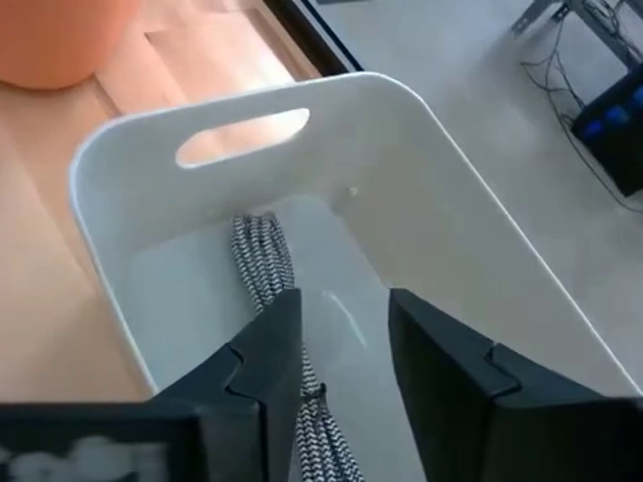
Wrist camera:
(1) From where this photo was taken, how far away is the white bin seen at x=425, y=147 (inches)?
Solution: approximately 7.3 in
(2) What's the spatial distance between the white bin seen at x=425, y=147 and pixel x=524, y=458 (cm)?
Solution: approximately 14.8 cm
